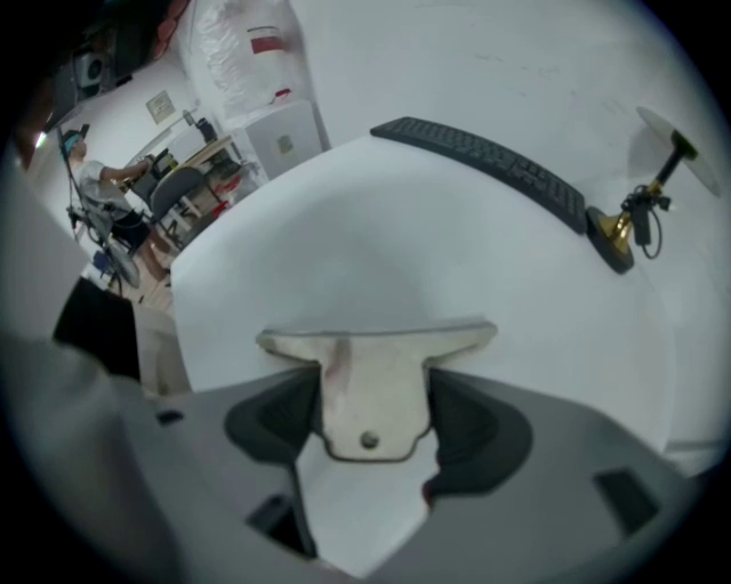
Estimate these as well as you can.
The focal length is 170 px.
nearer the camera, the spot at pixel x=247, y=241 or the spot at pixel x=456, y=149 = spot at pixel x=247, y=241
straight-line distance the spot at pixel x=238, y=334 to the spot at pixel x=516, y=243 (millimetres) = 304
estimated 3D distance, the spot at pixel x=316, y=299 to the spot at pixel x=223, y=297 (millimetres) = 112
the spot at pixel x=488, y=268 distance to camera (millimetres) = 145
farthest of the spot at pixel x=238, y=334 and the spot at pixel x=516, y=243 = spot at pixel x=516, y=243
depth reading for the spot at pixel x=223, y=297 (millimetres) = 152
